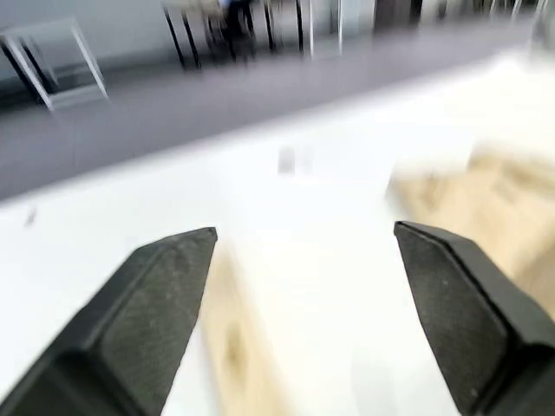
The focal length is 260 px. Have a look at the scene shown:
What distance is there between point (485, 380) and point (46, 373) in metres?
0.082

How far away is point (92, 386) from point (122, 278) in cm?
2.1

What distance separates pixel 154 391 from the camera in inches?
2.42

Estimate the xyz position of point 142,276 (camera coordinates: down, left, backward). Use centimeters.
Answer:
(1.3, 3.3, -6.1)

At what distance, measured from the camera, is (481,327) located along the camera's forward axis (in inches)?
2.22

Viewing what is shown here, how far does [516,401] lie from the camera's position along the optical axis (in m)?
0.049

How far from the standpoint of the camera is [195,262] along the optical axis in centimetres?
8.5

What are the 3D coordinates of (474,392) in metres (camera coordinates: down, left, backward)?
(0.038, -0.042, -0.059)

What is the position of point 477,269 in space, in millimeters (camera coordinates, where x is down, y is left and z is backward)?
(11, -44, -61)

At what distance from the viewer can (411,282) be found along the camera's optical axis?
88 mm

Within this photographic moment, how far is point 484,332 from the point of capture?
56 millimetres

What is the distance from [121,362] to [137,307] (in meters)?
0.011

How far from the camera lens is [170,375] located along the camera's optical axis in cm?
6.8

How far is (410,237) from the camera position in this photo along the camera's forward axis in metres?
0.087

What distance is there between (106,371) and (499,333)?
0.250ft

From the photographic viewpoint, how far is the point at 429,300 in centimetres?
7.6
